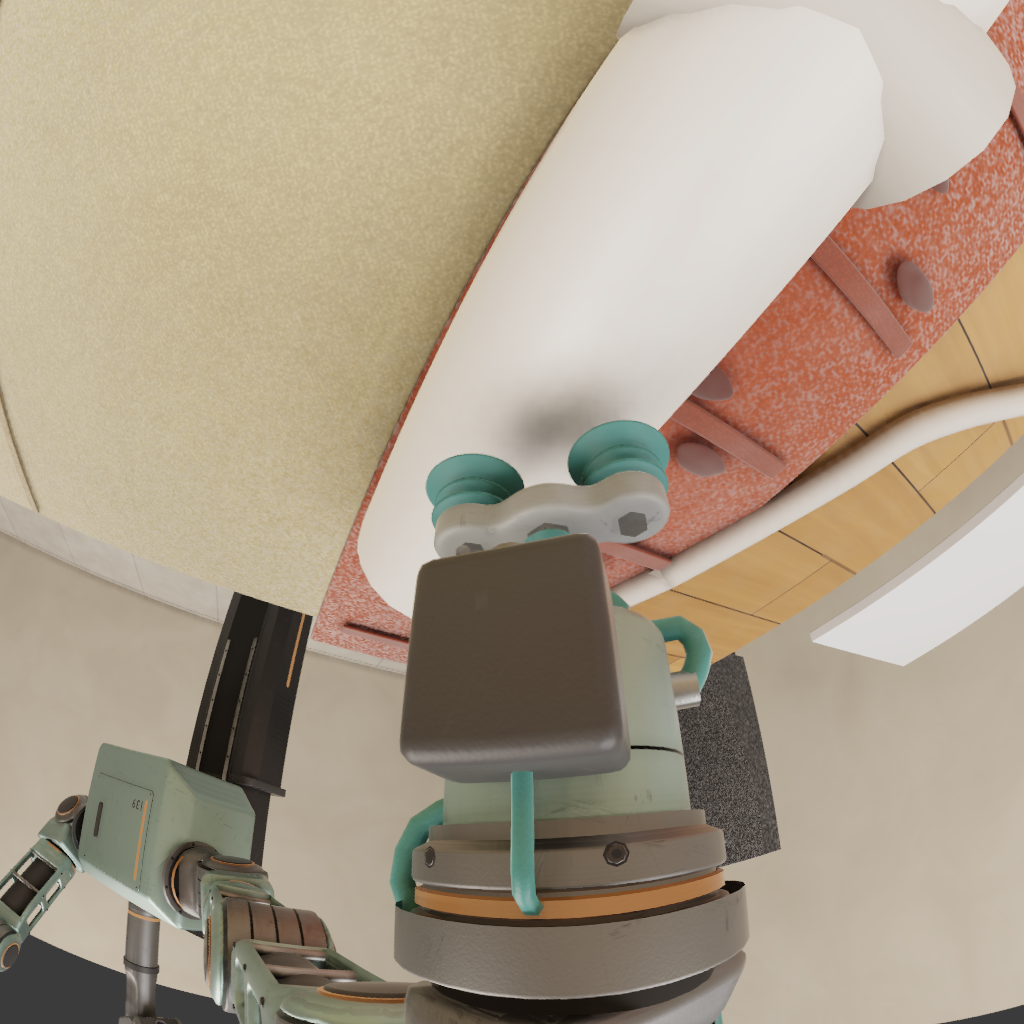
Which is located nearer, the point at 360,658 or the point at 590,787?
the point at 590,787

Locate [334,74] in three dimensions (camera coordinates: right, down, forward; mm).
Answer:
(-84, -206, 149)

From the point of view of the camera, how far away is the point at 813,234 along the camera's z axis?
116mm

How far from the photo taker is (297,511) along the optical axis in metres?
0.381

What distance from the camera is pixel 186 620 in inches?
80.96

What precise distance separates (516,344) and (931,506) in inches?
20.93

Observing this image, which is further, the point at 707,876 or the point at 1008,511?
the point at 1008,511

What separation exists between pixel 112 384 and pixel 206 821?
0.641 m

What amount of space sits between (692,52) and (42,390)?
486 mm

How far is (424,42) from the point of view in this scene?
14.2 centimetres

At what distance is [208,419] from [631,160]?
325mm

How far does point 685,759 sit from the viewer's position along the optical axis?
2.907 ft

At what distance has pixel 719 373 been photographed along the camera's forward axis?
268 millimetres

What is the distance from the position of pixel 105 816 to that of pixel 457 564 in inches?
36.40

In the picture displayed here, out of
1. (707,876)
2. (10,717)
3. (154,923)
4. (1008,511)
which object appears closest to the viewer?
(707,876)

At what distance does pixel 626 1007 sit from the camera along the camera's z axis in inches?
1.68

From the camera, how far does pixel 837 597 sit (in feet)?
4.898

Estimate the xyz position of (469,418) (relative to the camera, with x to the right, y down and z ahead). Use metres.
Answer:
(-0.016, -0.036, 0.184)

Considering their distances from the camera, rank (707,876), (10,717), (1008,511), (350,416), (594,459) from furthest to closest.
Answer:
1. (10,717)
2. (1008,511)
3. (350,416)
4. (594,459)
5. (707,876)

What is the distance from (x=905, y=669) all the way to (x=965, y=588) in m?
0.953

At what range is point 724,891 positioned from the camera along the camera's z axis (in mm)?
65

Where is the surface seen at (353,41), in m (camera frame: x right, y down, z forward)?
(-0.073, -0.217, 0.137)

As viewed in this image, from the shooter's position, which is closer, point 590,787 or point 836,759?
point 590,787
